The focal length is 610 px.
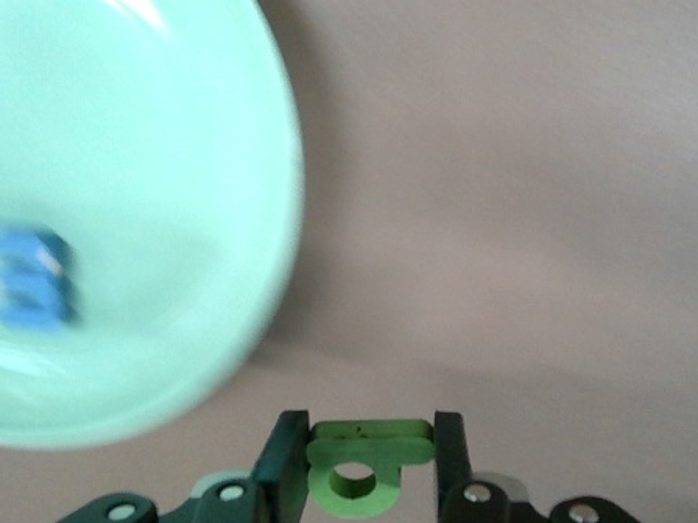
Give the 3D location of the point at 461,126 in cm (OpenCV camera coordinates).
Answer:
(3.7, -4.4, 19.3)

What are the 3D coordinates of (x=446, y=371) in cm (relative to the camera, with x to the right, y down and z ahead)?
(3.6, 4.0, 22.1)

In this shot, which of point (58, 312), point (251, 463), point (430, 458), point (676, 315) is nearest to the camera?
point (430, 458)

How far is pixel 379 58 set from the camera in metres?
0.189

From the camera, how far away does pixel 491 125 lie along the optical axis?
19.1 centimetres

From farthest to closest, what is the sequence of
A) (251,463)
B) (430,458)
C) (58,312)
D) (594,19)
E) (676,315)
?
(251,463)
(58,312)
(676,315)
(594,19)
(430,458)

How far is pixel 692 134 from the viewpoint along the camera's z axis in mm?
183

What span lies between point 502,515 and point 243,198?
12.9cm

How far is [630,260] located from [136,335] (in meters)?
0.176

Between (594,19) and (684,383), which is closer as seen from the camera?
(594,19)

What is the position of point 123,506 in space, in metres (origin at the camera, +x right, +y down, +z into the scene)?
(-0.041, 0.045, 0.116)

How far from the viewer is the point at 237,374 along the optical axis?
23.3 cm

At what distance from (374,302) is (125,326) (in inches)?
3.55

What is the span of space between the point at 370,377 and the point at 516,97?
0.113 metres

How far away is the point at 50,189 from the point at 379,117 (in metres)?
0.115

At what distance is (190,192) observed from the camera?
0.207 meters

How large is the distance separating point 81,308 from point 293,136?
110 millimetres

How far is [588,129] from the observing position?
0.614ft

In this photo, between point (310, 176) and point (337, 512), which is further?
point (310, 176)

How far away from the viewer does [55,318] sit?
0.733 ft

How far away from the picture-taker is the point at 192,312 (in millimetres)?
216

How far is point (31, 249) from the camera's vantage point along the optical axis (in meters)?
0.216
